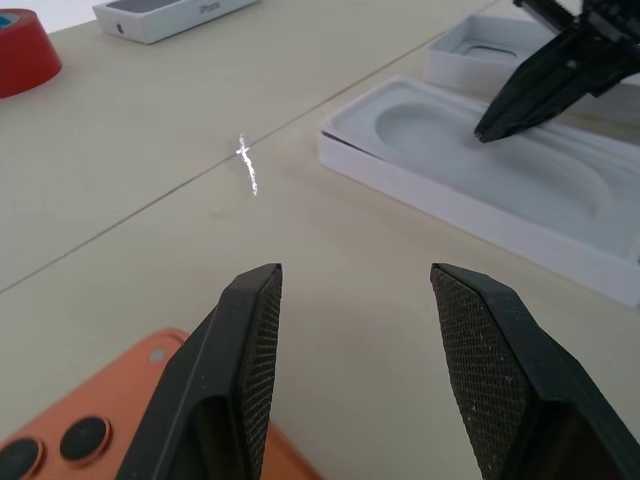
**How far is the surface at (153, 354) from where the picture was taken?
A: 149 millimetres
B: 519 millimetres
C: 970 millimetres
D: 278 millimetres**
A

**Which is the more faraway one, the surface at (462, 26) or the surface at (247, 131)?
A: the surface at (247, 131)
B: the surface at (462, 26)**
B

**Camera distance of the surface at (56, 435)?
A: 130 millimetres
B: 23 millimetres
C: 41 millimetres
D: 73 millimetres**
A

**Tell me the distance from the camera to the surface at (377, 99).
A: 267 millimetres
B: 148 millimetres**
A

